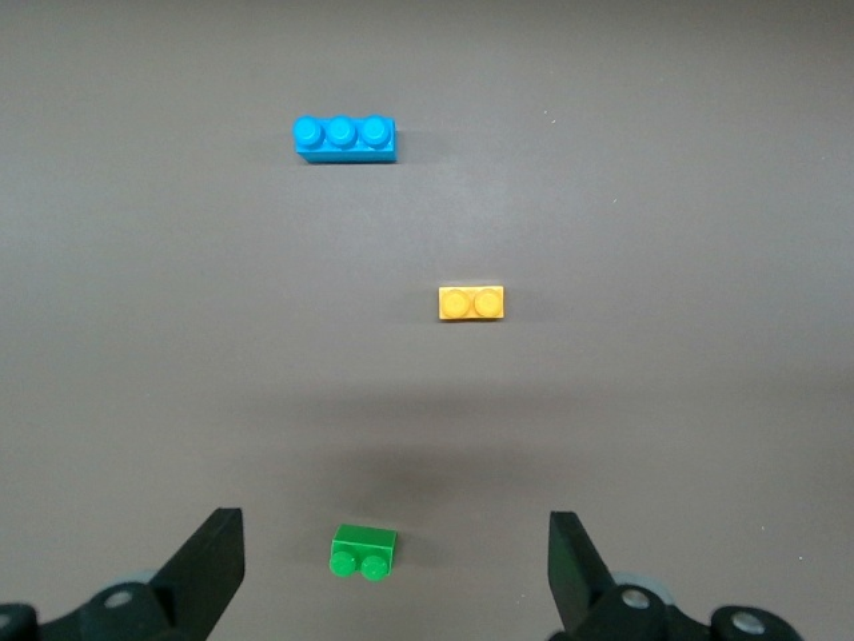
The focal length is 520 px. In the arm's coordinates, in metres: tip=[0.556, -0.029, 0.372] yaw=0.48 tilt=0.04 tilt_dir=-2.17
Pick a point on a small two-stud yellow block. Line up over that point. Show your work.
Small two-stud yellow block: at (461, 303)
Going straight down, the gripper lands at: (434, 346)
Gap right in the picture ~ 0.028 m
Gap up in the picture ~ 0.047 m
Picture right, in the arm's axes = (cos(yaw), sin(yaw)) = (cos(0.48), sin(0.48)) = (0.887, 0.462)
Picture up, in the arm's axes = (-sin(yaw), cos(yaw)) = (-0.462, 0.887)
Move = gap right * picture right + gap up * picture up = 0.028 * (0.887, 0.462) + 0.047 * (-0.462, 0.887) = (0.003, 0.055) m
Target = tip + move = (0.556, -0.029) + (0.003, 0.055) = (0.559, 0.026) m
Length of the move = sqrt(0.003**2 + 0.055**2) = 0.055 m
Lined up before moving (within 0.02 m)? 0.055 >= 0.02, so no
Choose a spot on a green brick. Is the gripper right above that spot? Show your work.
Green brick: at (363, 550)
Going straight down, the gripper lands at: (434, 346)
Gap right in the picture ~ -0.074 m
Gap up in the picture ~ -0.202 m
Picture right, in the arm's axes = (cos(yaw), sin(yaw)) = (cos(0.48), sin(0.48)) = (0.887, 0.462)
Picture up, in the arm's axes = (-sin(yaw), cos(yaw)) = (-0.462, 0.887)
Move = gap right * picture right + gap up * picture up = -0.074 * (0.887, 0.462) + (-0.202) * (-0.462, 0.887) = (0.028, -0.213) m
Target = tip + move = (0.556, -0.029) + (0.028, -0.213) = (0.584, -0.242) m
Length of the move = sqrt(0.028**2 + (-0.213)**2) = 0.215 m
Lined up (within 0.02 m)? 0.215 >= 0.02, so no
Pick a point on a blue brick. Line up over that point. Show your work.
Blue brick: at (339, 139)
Going straight down, the gripper lands at: (434, 346)
Gap right in the picture ~ -0.085 m
Gap up in the picture ~ 0.203 m
Picture right, in the arm's axes = (cos(yaw), sin(yaw)) = (cos(0.48), sin(0.48)) = (0.887, 0.462)
Picture up, in the arm's axes = (-sin(yaw), cos(yaw)) = (-0.462, 0.887)
Move = gap right * picture right + gap up * picture up = -0.085 * (0.887, 0.462) + 0.203 * (-0.462, 0.887) = (-0.169, 0.141) m
Target = tip + move = (0.556, -0.029) + (-0.169, 0.141) = (0.387, 0.112) m
Length of the move = sqrt((-0.169)**2 + 0.141**2) = 0.220 m
Lined up before moving (within 0.02 m)? 0.220 >= 0.02, so no
